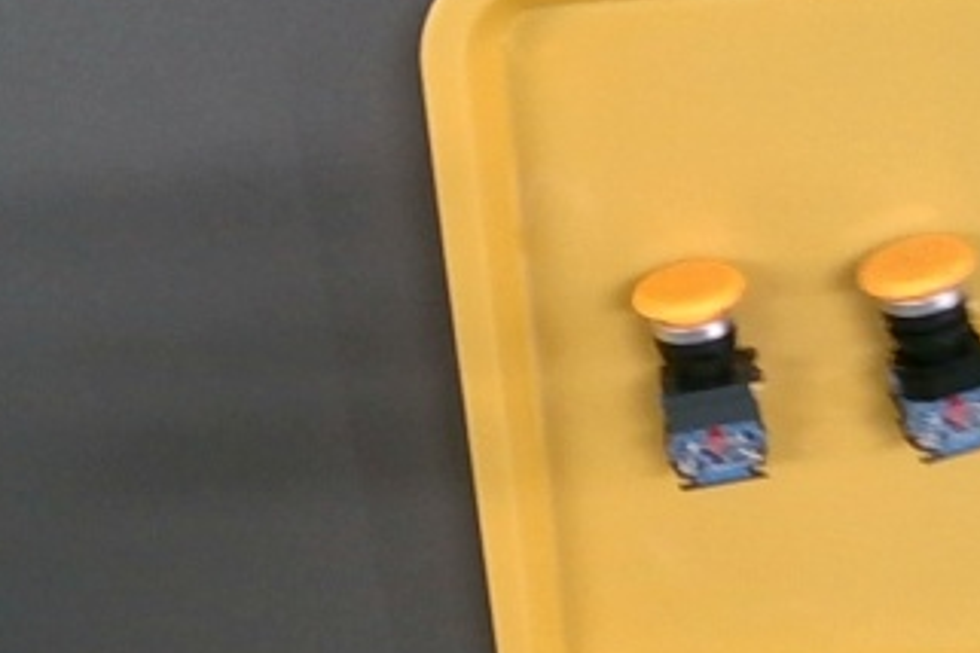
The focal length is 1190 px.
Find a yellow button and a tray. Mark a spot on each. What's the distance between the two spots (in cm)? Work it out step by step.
Yellow button: pixel (694, 291), depth ≈ 41.9 cm
Tray: pixel (776, 99), depth ≈ 41.2 cm
Offset in the image plane ≈ 7.2 cm
Depth offset = 41.9 − 41.2 = 0.7 cm
Total distance = √(offset in the image plane² + depth offset²) = √(7.2² + 0.7²) = 7.2 cm
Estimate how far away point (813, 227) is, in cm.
43.0
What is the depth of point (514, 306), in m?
0.435
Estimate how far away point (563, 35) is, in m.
0.407
